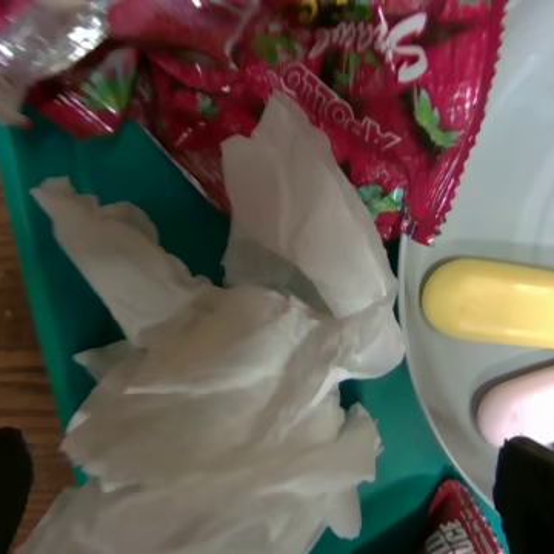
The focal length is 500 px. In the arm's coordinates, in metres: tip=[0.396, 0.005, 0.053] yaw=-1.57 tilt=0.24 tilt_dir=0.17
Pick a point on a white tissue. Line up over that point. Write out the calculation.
White tissue: pixel (220, 447)
Where the gripper would land: (262, 423)
Offset right in the image ≈ -0.009 m
Offset up in the image ≈ -0.006 m
Image right, in the arm's axes = (cos(yaw), sin(yaw)) = (cos(-1.57), sin(-1.57)) = (0.001, -1.000)
Image up, in the arm's axes = (-sin(yaw), cos(yaw)) = (1.000, 0.001)
Move = offset right × image right + offset up × image up = -0.009 × (0.001, -1.000) + (-0.006) × (1.000, 0.001) = (-0.006, 0.009) m
New position = tip + move = (0.396, 0.005) + (-0.006, 0.009) = (0.390, 0.014) m
Distance to move = √((-0.006)² + 0.009²) = 0.011 m
Lined up already (within 0.02 m)? 0.011 < 0.02, so yes
